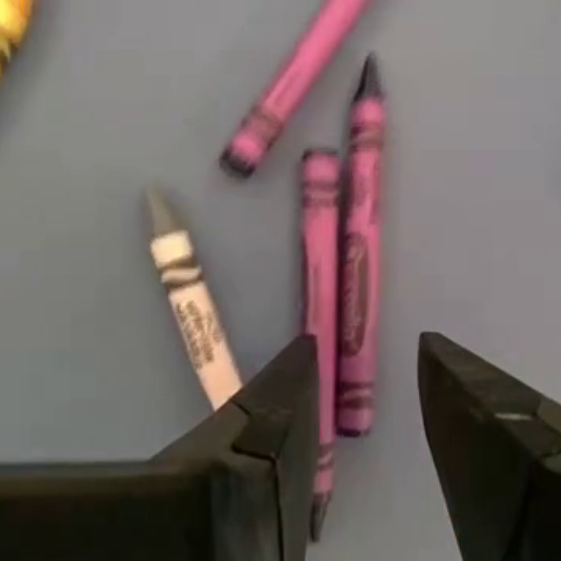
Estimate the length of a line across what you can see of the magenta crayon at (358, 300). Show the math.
True size ≈ 9.1 cm
Opposite edges: (354, 435), (367, 57)
Size in the image = sqrt((367 - 354)^2 + (435 - 57)^2) = 378 px
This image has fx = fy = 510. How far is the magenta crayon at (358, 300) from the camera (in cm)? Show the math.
Depth = focal length * true size / size in the image = 510 * 9.1 / 378 = 12.3 cm
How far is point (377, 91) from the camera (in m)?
0.121
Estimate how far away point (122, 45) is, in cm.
11.5
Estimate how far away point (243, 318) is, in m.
0.120
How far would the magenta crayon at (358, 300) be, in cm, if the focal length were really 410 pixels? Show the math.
Depth = focal length * true size / size in the image = 410 * 9.1 / 378 = 9.9 cm
